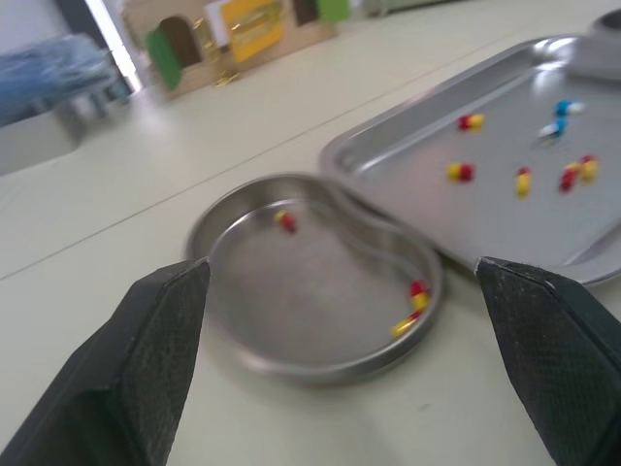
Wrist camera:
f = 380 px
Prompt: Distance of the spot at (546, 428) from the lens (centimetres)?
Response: 7.4 centimetres.

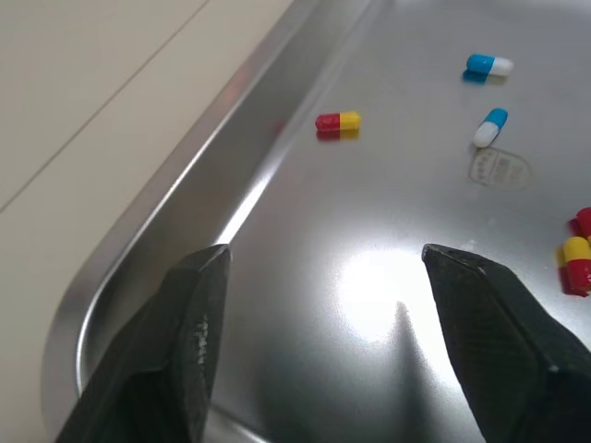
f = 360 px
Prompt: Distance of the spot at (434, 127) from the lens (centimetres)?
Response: 16.1 centimetres.

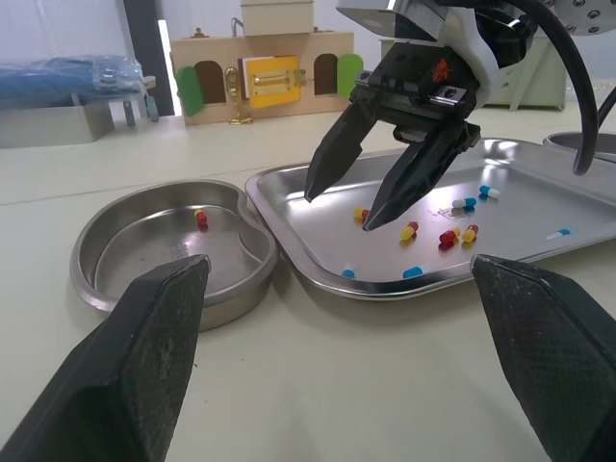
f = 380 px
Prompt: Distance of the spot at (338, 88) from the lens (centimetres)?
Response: 64.9 centimetres.

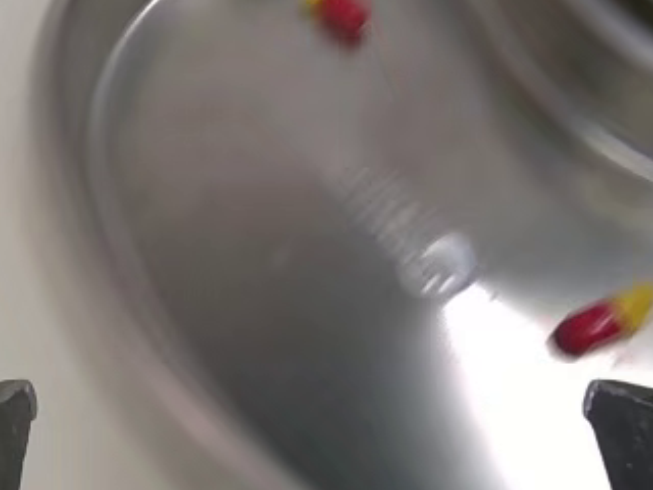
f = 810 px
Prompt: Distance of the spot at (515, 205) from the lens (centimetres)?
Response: 17.5 centimetres.

